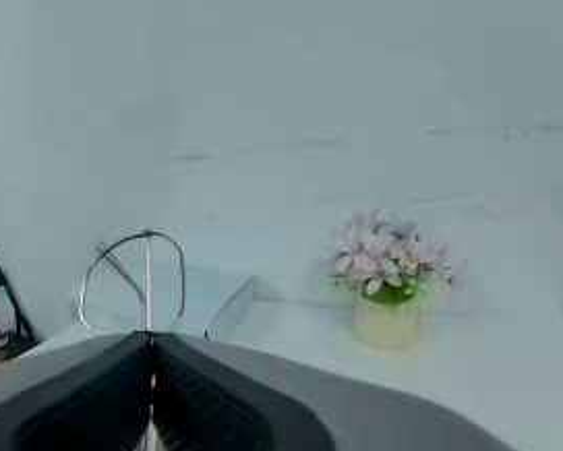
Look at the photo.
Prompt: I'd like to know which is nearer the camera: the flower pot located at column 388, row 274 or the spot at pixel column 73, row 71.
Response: the flower pot located at column 388, row 274

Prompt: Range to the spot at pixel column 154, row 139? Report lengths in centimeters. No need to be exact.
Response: approx. 63 centimeters

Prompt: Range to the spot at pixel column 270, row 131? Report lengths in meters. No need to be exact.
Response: approx. 0.57 meters

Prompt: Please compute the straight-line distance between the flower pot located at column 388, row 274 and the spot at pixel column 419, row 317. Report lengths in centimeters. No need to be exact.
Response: approx. 11 centimeters

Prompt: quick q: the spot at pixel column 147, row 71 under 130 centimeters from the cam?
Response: yes

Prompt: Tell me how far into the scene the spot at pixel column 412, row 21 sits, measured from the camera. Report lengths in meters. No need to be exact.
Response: approx. 0.47 meters

